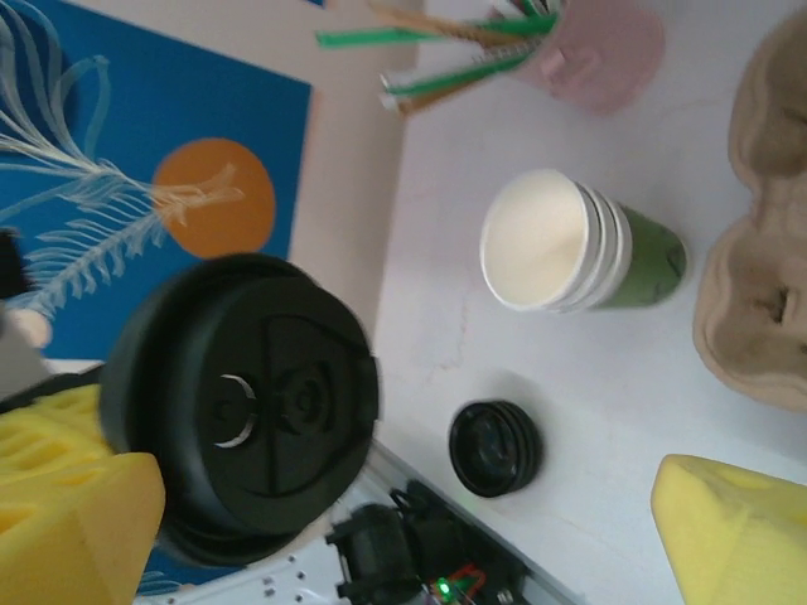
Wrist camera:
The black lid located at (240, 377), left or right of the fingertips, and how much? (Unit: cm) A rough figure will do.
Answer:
Left by 4 cm.
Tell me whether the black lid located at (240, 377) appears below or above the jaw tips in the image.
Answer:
Above.
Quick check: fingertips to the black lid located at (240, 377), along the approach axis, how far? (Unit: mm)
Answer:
About 35 mm.
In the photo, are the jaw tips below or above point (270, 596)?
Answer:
Above.
